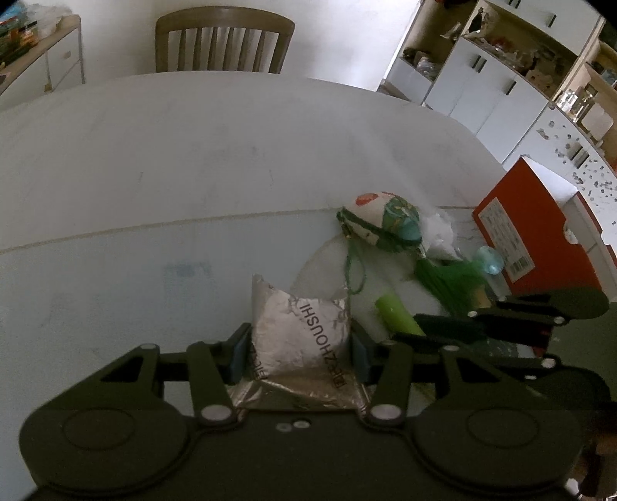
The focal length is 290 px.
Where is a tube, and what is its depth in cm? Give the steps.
Position in the image: (397, 312)
Opposite edges: (385, 328), (408, 311)
Apparent size = √((408 - 385)² + (328 - 311)²) = 29 px
Physical size ≈ 2.0 cm
Distance from the camera = focal length · physical size / apparent size = 290 · 2.0 / 29 = 20.0 cm
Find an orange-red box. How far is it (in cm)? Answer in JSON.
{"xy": [540, 235], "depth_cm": 23.0}
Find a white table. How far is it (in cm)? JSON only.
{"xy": [154, 174], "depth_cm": 22.4}
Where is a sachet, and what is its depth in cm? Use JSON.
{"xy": [382, 222], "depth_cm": 20.3}
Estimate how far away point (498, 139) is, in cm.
163.1
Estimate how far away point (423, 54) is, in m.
2.035
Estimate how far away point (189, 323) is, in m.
0.169
